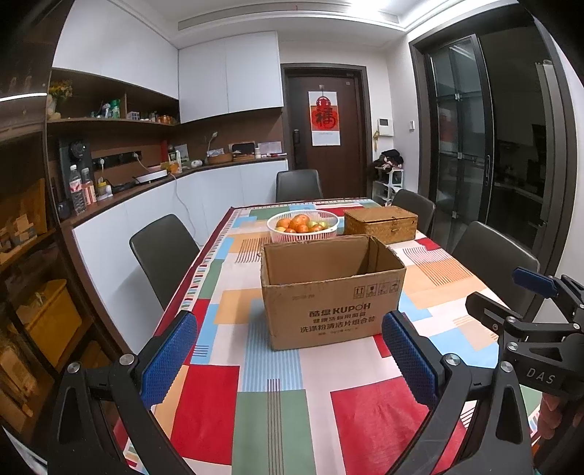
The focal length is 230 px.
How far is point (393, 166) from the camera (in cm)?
208.2
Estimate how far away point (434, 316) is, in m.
0.405
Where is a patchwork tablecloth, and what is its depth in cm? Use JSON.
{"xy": [270, 409], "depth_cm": 27.5}
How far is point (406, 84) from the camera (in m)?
1.592
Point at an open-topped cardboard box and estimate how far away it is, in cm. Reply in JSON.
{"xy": [332, 296], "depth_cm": 32.8}
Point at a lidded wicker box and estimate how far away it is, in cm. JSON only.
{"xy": [380, 223], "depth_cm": 69.7}
